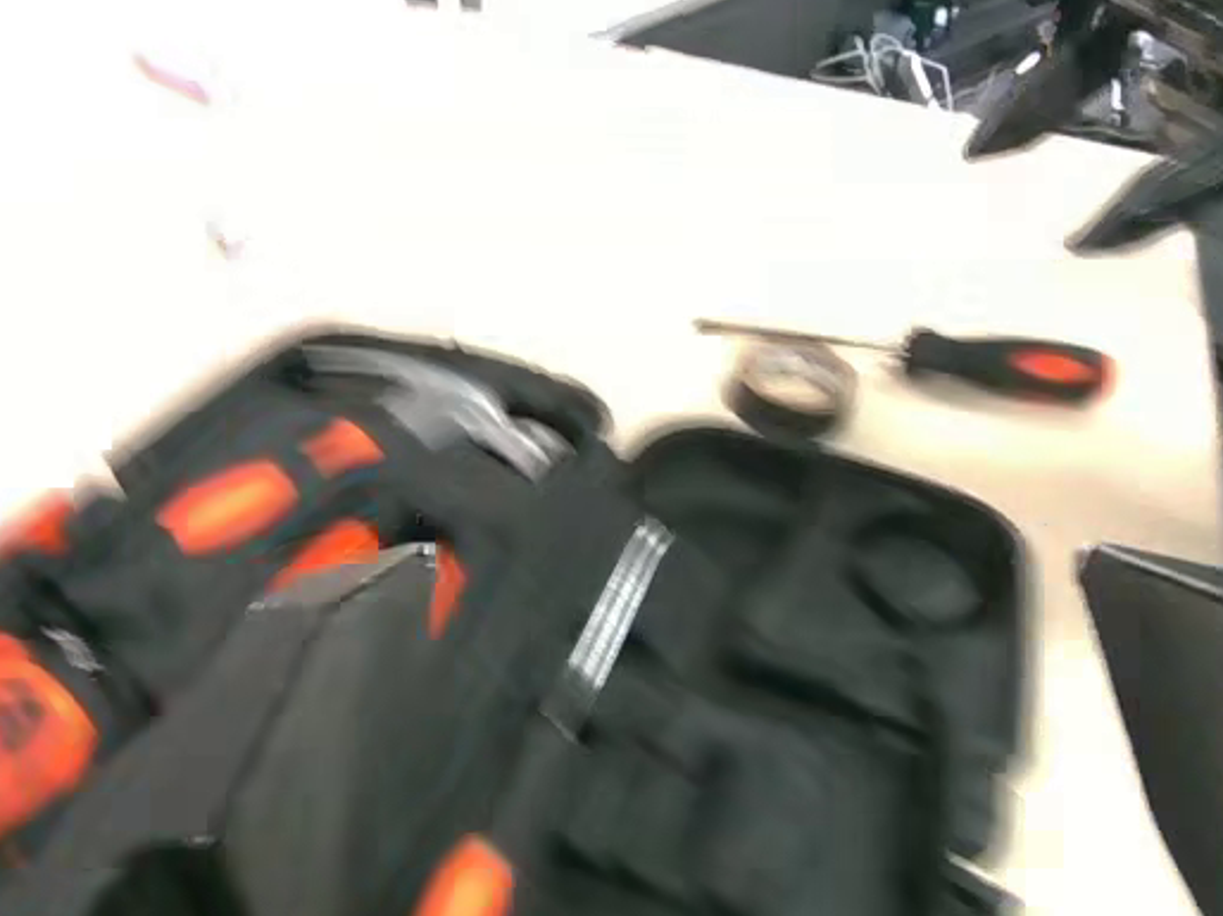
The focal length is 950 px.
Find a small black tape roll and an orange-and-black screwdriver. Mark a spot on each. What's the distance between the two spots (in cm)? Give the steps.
Small black tape roll: pixel (786, 389), depth ≈ 38.3 cm
Orange-and-black screwdriver: pixel (1029, 369), depth ≈ 39.1 cm
Difference in the image plane ≈ 10.3 cm
Depth difference = 39.1 − 38.3 = 0.8 cm
Distance = √(difference in the image plane² + depth difference²) = √(10.3² + 0.8²) = 10.3 cm
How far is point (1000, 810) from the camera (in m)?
0.239
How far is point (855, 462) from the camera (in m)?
0.325
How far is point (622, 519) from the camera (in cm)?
30.5
